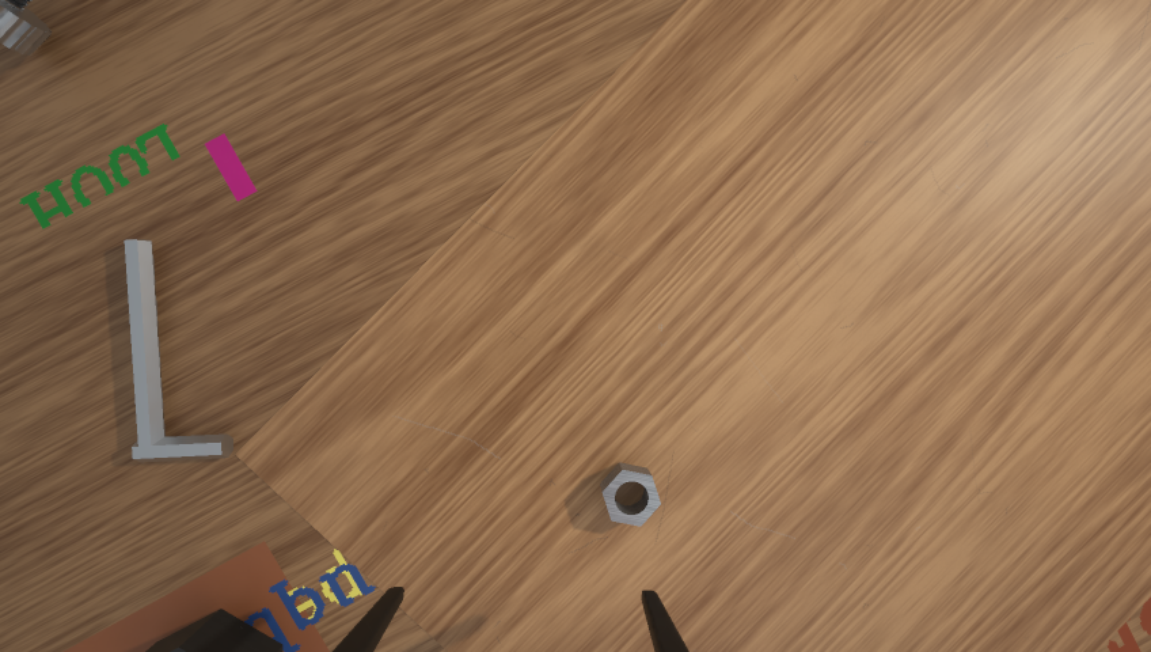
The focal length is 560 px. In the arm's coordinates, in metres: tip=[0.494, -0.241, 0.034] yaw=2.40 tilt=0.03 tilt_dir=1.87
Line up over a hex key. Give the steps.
Hex key: at (151, 371)
Spot straight below the gripper: (528, 542)
Offset right in the image ≈ -0.112 m
Offset up in the image ≈ 0.053 m
Image right, in the arm's axes = (cos(yaw), sin(yaw)) = (cos(2.40), sin(2.40)) = (-0.737, 0.675)
Image up, in the arm's axes = (-sin(yaw), cos(yaw)) = (-0.675, -0.737)
Move = offset right * image right + offset up * image up = -0.112 * (-0.737, 0.675) + 0.053 * (-0.675, -0.737) = (0.047, -0.115) m
Target = tip + move = (0.494, -0.241) + (0.047, -0.115) = (0.541, -0.356) m
Distance to move = sqrt(0.047^2 + (-0.115)^2) = 0.124 m
Lined up already (within 0.02 m)? 0.124 >= 0.02, so no
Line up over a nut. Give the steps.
Nut: at (637, 508)
Spot straight below the gripper: (528, 542)
Offset right in the image ≈ 0.034 m
Offset up in the image ≈ 0.012 m
Image right, in the arm's axes = (cos(yaw), sin(yaw)) = (cos(2.40), sin(2.40)) = (-0.737, 0.675)
Image up, in the arm's axes = (-sin(yaw), cos(yaw)) = (-0.675, -0.737)
Move = offset right * image right + offset up * image up = 0.034 * (-0.737, 0.675) + 0.012 * (-0.675, -0.737) = (-0.033, 0.014) m
Target = tip + move = (0.494, -0.241) + (-0.033, 0.014) = (0.461, -0.227) m
Distance to move = sqrt((-0.033)^2 + 0.014^2) = 0.036 m
Lined up already (within 0.02 m)? 0.036 >= 0.02, so no
